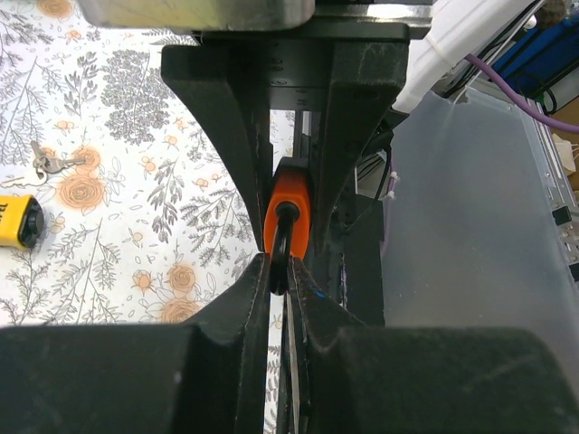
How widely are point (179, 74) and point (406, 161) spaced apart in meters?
0.53

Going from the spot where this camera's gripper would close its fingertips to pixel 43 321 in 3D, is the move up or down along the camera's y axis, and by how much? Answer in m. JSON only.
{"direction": "down", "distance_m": 0.073}

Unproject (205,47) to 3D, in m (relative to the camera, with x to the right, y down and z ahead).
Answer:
(-0.023, -0.051, 0.104)

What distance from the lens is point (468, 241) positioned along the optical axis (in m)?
0.54

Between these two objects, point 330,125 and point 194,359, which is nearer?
point 194,359

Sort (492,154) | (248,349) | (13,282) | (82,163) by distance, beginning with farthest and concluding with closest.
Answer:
(492,154), (82,163), (13,282), (248,349)

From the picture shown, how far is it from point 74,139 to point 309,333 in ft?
1.37

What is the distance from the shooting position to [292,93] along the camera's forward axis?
15.8cm

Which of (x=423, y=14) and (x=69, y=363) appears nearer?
(x=69, y=363)

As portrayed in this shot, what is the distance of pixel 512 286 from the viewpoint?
53.7 cm

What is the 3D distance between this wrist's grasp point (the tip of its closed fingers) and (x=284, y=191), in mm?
31

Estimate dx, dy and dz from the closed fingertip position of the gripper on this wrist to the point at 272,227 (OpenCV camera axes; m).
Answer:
(-0.003, -0.015, 0.007)

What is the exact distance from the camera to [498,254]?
0.56 m

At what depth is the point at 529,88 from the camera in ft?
6.93

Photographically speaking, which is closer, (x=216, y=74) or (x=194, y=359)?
(x=194, y=359)

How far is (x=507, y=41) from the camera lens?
58.5 centimetres

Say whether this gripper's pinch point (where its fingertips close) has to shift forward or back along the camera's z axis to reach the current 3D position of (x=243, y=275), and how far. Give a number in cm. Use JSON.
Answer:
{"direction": "back", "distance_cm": 3.3}

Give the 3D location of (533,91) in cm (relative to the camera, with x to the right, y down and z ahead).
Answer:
(151.6, -77.7, 211.7)

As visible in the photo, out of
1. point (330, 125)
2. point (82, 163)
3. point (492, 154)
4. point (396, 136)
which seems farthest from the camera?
point (492, 154)

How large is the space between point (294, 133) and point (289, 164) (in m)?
0.35

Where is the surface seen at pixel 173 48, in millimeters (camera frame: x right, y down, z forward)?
(-32, -51, 104)

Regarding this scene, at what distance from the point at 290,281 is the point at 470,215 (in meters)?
0.55

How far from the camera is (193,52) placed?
104 millimetres

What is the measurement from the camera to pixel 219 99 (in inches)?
4.56

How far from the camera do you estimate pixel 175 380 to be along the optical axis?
34 mm

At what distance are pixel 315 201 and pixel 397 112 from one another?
0.914 ft

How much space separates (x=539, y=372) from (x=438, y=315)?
0.48 meters
